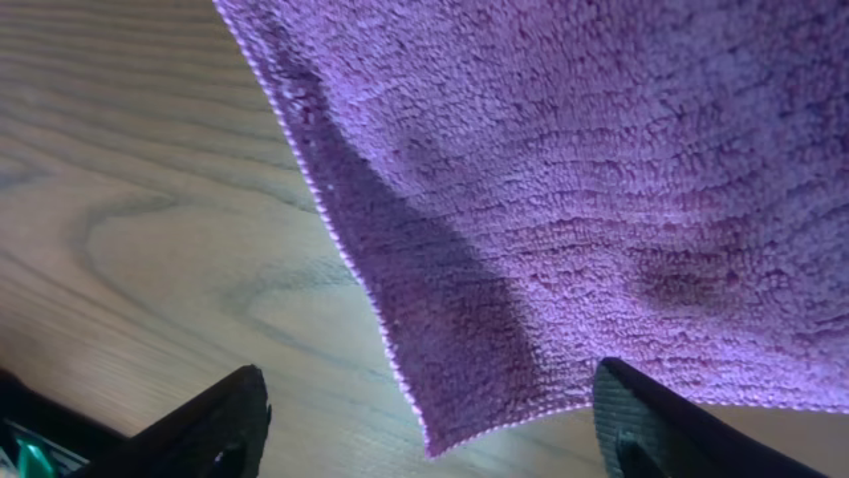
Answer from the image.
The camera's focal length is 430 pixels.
Query: How far away is the cloth at 573,154 from the hand's fingertips in m?
Result: approx. 0.064 m
